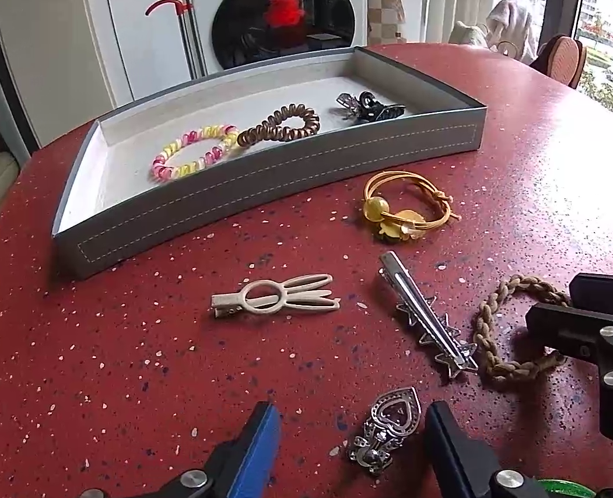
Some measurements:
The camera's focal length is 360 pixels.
Which one is deeper in the image, the spot at pixel (396, 385) or the spot at pixel (383, 48)? Answer in a sentence. Of the pair the spot at pixel (383, 48) and the spot at pixel (396, 385), the one farther out is the spot at pixel (383, 48).
Need the closer of the spot at pixel (476, 336) and the spot at pixel (125, 349) to the camera. Answer in a sentence. The nearer to the camera, of the spot at pixel (476, 336) and the spot at pixel (125, 349), is the spot at pixel (476, 336).
What's the camera depth reading for the spot at pixel (75, 396)? Answer in a sentence. From the look of it, the spot at pixel (75, 396) is 0.14 meters from the camera.
Range to the spot at pixel (190, 356)? Answer in a sentence. The distance from the camera to the spot at pixel (190, 356) is 0.15 meters.
Estimate how far from the lens the spot at pixel (596, 260) is. Answer in a sentence. From the viewpoint of this photo, the spot at pixel (596, 260) is 0.16 meters away.
need distance the spot at pixel (396, 385) to the spot at pixel (383, 48)
Answer in a sentence. In the real scene, the spot at pixel (396, 385) and the spot at pixel (383, 48) are separated by 0.52 meters, point to point.
